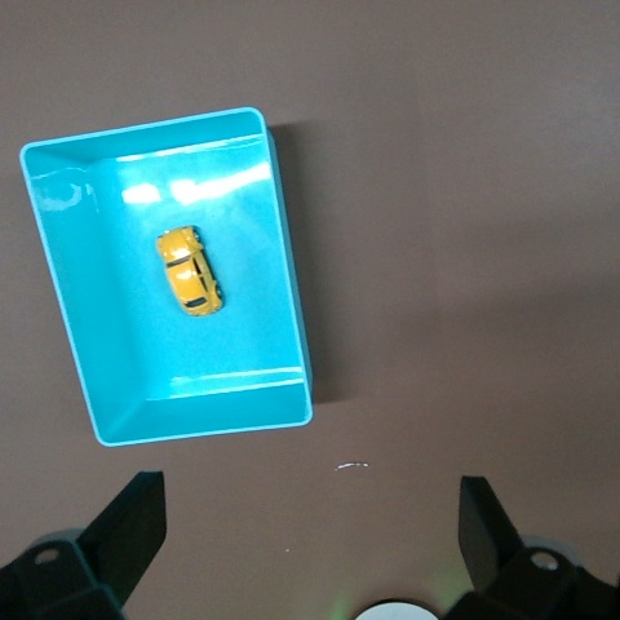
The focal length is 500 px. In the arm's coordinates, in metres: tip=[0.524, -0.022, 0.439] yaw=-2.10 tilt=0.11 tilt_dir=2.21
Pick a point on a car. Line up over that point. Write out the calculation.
Car: pixel (189, 270)
Where the gripper would land: (352, 297)
Offset right in the image: about -0.181 m
Offset up in the image: about 0.039 m
Image right, in the arm's axes = (cos(yaw), sin(yaw)) = (cos(-2.10), sin(-2.10)) = (-0.505, -0.863)
Image up, in the arm's axes = (-sin(yaw), cos(yaw)) = (0.863, -0.505)
Move = offset right * image right + offset up * image up = -0.181 * (-0.505, -0.863) + 0.039 * (0.863, -0.505) = (0.125, 0.137) m
Goal = tip + move = (0.524, -0.022) + (0.125, 0.137) = (0.649, 0.115) m
Distance to move = sqrt(0.125^2 + 0.137^2) = 0.185 m
Lined up to begin with (within 0.02 m)? 0.185 >= 0.02, so no
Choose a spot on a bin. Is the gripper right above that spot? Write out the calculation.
Bin: pixel (292, 277)
Where the gripper would land: (352, 297)
Offset right in the image: about -0.065 m
Offset up in the image: about 0.030 m
Image right, in the arm's axes = (cos(yaw), sin(yaw)) = (cos(-2.10), sin(-2.10)) = (-0.505, -0.863)
Image up, in the arm's axes = (-sin(yaw), cos(yaw)) = (0.863, -0.505)
Move = offset right * image right + offset up * image up = -0.065 * (-0.505, -0.863) + 0.030 * (0.863, -0.505) = (0.059, 0.041) m
Goal = tip + move = (0.524, -0.022) + (0.059, 0.041) = (0.583, 0.019) m
Distance to move = sqrt(0.059^2 + 0.041^2) = 0.072 m
Lined up (within 0.02 m)? 0.072 >= 0.02, so no
